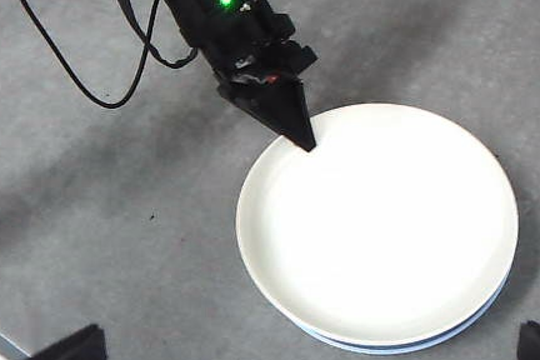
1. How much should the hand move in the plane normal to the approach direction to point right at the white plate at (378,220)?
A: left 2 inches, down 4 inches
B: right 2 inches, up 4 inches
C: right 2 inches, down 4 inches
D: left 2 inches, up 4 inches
C
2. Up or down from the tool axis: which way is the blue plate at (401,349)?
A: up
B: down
B
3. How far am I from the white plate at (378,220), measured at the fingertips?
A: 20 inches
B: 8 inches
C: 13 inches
C
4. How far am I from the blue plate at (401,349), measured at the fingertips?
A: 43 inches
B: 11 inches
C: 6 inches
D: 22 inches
B
